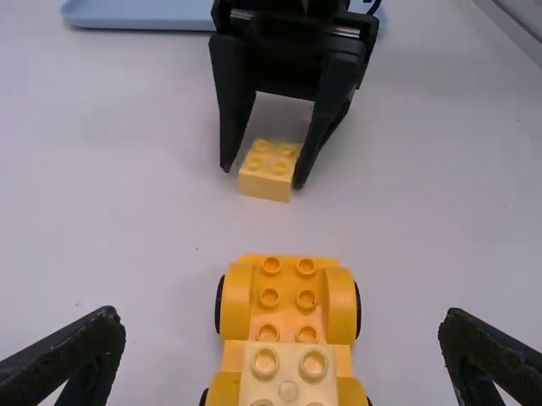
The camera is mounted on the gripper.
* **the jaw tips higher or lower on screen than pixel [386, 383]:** higher
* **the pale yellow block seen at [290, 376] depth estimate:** 0.11 meters
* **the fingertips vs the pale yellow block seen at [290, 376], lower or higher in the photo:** higher
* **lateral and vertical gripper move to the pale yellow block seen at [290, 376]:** 0.00 meters right, then 0.03 meters down
